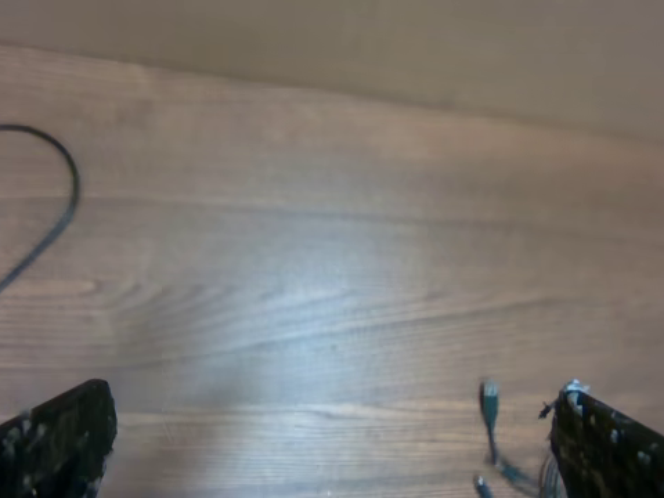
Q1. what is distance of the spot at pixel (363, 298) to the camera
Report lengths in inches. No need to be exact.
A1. 20 in

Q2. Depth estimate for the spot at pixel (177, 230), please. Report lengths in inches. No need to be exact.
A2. 19 in

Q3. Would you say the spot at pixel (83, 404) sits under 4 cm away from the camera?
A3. no

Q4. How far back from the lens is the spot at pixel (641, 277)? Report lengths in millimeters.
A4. 610 mm

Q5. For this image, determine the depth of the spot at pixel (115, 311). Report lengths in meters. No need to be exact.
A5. 0.44 m

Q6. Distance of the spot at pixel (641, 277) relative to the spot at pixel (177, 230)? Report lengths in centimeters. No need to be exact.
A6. 61 cm

